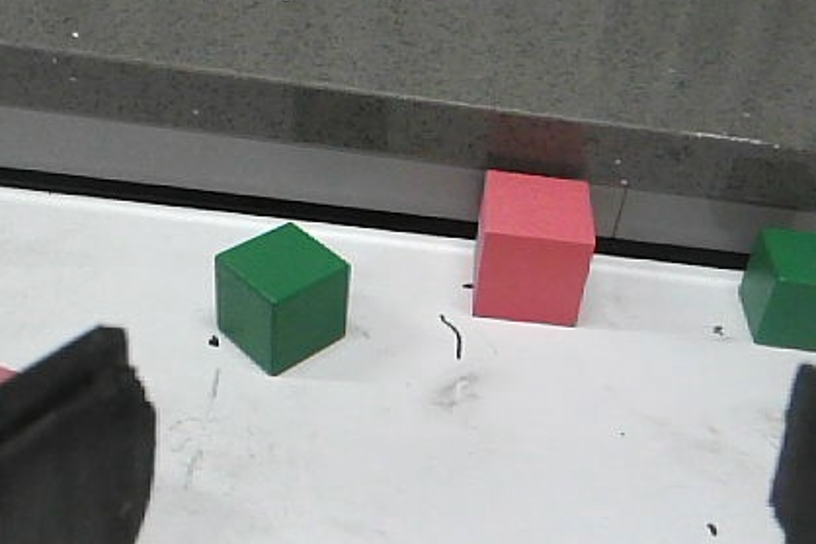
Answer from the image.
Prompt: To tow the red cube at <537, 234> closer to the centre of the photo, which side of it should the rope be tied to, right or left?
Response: Left.

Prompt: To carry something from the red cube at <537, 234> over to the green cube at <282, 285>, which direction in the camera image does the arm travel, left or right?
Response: Left.

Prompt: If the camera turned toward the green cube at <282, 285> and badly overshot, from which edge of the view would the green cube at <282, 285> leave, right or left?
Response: Right.

